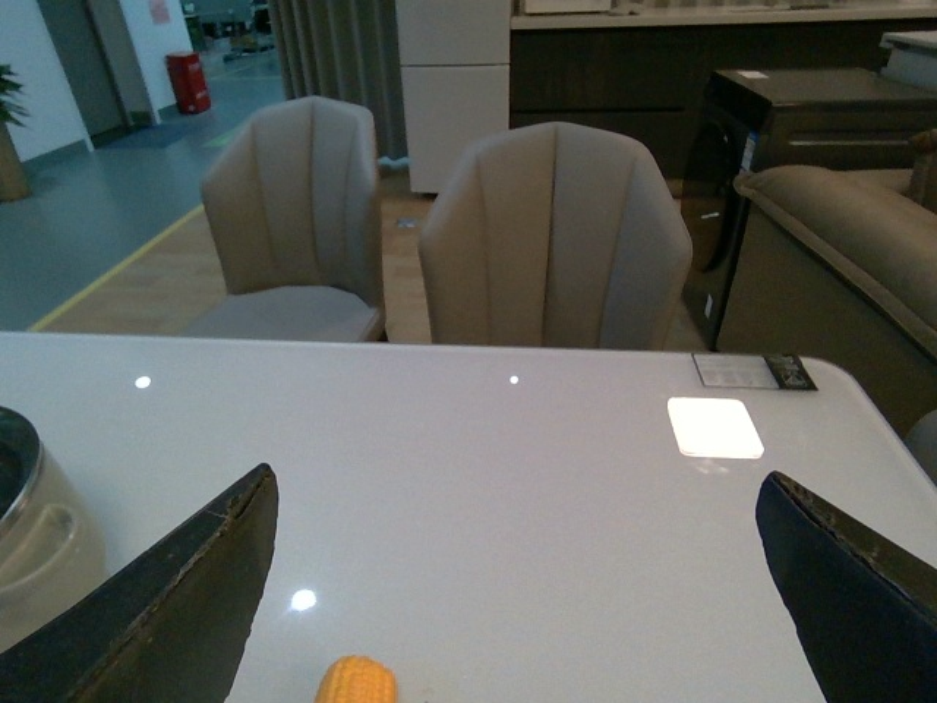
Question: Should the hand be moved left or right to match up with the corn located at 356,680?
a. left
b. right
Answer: a

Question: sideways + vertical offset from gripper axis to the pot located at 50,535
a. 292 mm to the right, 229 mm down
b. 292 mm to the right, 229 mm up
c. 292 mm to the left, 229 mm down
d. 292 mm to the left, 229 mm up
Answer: c

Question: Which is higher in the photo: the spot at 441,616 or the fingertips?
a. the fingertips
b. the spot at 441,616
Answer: a

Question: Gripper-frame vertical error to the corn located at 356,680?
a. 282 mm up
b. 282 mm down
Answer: b

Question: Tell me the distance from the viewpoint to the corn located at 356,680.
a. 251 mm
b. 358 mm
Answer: b

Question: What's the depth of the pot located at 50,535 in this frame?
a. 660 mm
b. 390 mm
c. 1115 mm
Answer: b

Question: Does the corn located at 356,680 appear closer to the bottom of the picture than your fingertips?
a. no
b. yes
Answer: b

